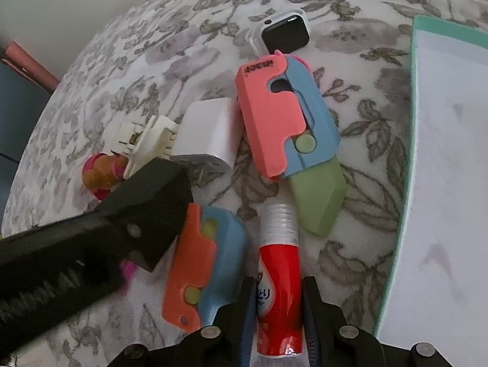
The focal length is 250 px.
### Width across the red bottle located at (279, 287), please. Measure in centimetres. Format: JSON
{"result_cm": 1.8}

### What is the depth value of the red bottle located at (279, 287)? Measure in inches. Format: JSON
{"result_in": 4.1}

